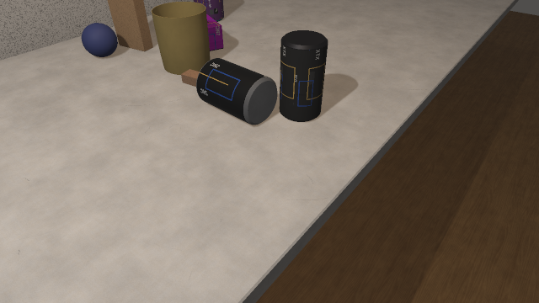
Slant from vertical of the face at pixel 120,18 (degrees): 0°
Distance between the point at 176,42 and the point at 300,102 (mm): 266mm
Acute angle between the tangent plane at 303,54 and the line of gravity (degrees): 1°
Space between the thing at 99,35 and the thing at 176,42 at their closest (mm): 105mm
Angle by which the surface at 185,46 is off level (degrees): 89°
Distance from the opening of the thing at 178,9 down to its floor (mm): 104mm
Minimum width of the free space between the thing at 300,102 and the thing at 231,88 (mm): 4mm
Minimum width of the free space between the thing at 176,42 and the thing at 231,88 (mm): 98mm
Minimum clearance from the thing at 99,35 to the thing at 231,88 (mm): 276mm
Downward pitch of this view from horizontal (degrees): 38°
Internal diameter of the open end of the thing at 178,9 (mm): 94mm
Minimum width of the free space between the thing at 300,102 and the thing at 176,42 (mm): 195mm
